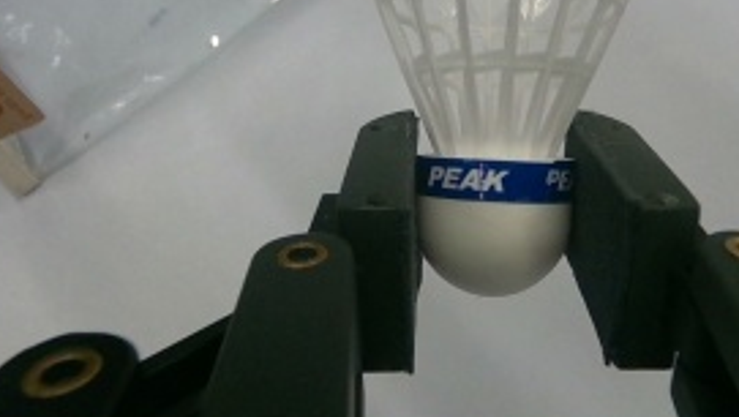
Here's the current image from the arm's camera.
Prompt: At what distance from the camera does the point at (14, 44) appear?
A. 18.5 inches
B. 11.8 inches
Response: B

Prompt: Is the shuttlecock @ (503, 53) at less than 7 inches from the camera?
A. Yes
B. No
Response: A

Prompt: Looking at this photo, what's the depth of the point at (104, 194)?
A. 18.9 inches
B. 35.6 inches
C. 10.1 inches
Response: C

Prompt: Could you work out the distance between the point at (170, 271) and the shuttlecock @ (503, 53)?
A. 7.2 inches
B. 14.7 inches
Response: A

